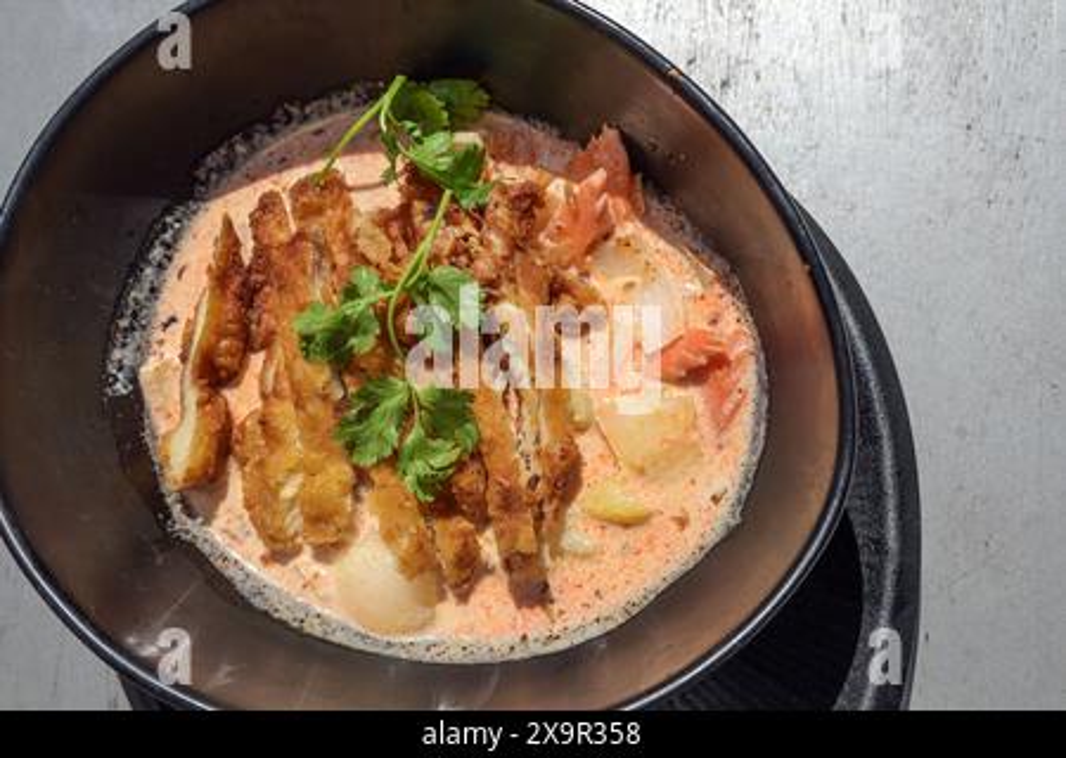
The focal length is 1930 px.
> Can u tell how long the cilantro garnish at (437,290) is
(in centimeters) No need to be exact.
11 cm
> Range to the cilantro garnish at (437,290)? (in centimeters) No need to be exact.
51 cm
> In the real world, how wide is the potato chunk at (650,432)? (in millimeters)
26 mm
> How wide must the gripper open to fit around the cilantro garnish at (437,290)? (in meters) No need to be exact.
0.04 m
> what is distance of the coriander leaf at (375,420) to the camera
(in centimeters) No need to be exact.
50 cm
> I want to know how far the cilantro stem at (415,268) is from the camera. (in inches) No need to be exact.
20 in
